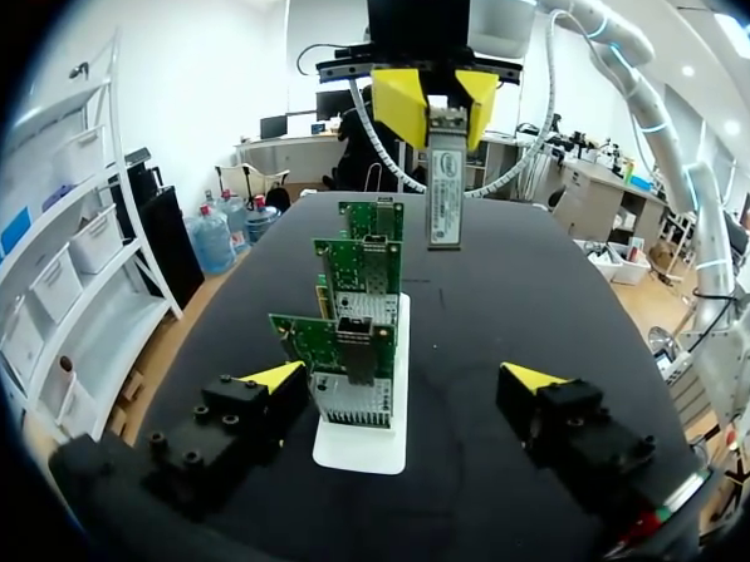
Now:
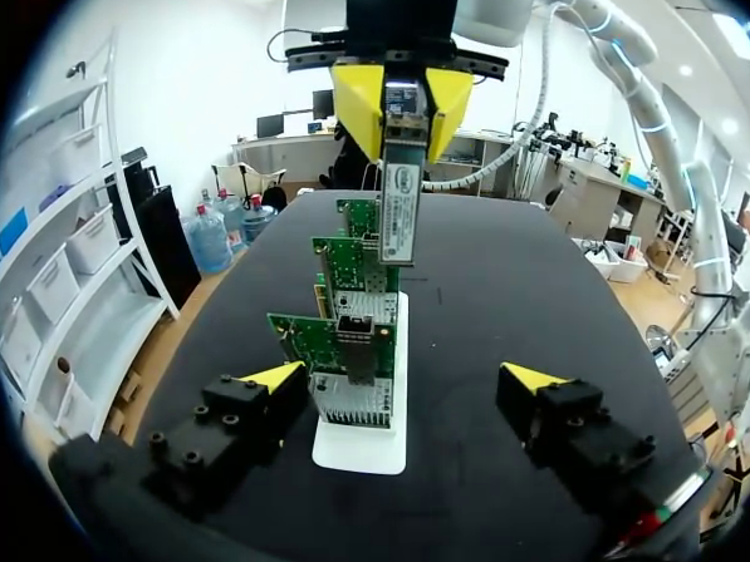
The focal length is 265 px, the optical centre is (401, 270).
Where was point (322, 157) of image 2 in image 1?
[325, 158]
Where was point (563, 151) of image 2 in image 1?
[566, 152]
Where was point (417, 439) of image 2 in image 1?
[417, 440]
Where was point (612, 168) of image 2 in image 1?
[615, 169]
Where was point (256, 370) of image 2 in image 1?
[257, 370]
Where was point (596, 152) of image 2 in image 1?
[599, 153]
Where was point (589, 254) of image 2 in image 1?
[592, 255]
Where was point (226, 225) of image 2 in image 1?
[230, 225]
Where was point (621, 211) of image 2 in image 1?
[624, 212]
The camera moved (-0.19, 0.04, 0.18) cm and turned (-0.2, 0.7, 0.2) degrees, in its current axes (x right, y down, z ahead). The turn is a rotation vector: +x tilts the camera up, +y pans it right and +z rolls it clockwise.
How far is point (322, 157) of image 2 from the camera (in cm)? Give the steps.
In image 1: (325, 158)
Lens distortion: too large to triangulate
Depth ≈ 278.1 cm
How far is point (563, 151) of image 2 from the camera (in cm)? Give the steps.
In image 1: (566, 152)
Lens distortion: too large to triangulate
Depth ≈ 168.5 cm
